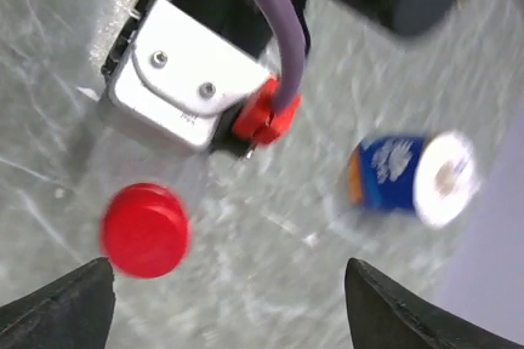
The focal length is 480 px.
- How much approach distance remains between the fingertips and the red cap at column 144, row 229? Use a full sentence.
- Along the tool axis, the red cap at column 144, row 229 sits beyond the tool tip by 2.1 cm.
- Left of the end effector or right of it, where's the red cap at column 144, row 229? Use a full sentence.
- With the gripper as reference, the red cap at column 144, row 229 sits to the left.
